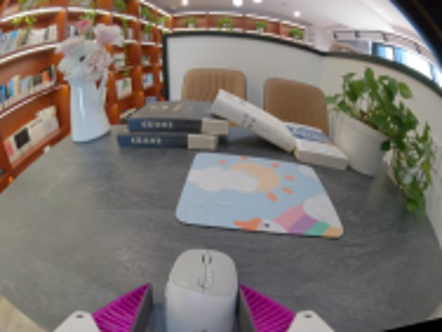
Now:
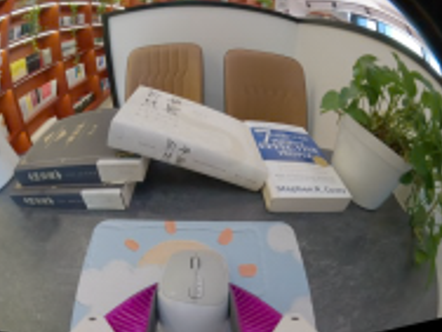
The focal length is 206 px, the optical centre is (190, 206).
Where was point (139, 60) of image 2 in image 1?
[194, 79]
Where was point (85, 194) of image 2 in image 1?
[190, 136]
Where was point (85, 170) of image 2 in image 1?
[192, 123]
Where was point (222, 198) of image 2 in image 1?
[271, 152]
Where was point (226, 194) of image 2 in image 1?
[273, 151]
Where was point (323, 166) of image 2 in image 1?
[330, 145]
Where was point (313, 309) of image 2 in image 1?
[331, 202]
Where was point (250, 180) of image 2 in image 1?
[287, 143]
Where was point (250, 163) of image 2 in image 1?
[286, 133]
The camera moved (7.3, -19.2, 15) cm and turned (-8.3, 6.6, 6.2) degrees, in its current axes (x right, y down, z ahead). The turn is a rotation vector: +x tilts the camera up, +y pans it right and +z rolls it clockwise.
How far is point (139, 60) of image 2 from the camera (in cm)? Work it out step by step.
In image 1: (194, 79)
Lens distortion: too large to triangulate
Depth ≈ 85.5 cm
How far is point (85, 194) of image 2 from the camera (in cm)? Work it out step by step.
In image 1: (190, 136)
Lens distortion: too large to triangulate
Depth ≈ 25.1 cm
